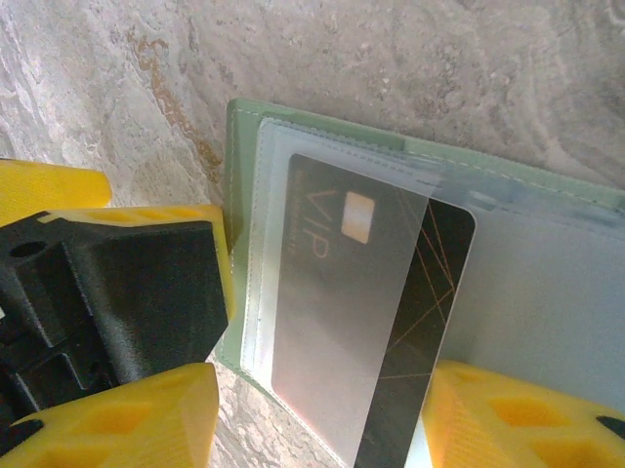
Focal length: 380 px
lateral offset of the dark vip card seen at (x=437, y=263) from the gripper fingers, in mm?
For the dark vip card seen at (x=437, y=263): 29 mm right.
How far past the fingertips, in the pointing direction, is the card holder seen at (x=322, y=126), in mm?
Approximately 40 mm.
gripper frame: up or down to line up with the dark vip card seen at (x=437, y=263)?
In the gripper's own frame, pointing straight at the dark vip card seen at (x=437, y=263) requires the gripper to move up.
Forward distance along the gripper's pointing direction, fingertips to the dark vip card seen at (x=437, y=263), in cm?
I'd say 1.1 cm.
